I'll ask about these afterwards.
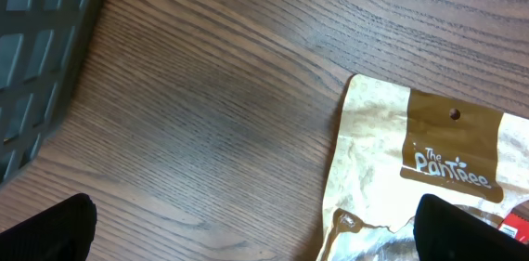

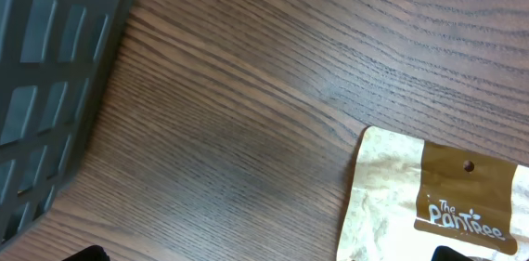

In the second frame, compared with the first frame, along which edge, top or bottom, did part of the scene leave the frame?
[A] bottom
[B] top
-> [A]
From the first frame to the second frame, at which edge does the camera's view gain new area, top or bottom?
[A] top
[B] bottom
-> [A]
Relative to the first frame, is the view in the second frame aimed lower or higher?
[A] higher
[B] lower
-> [A]
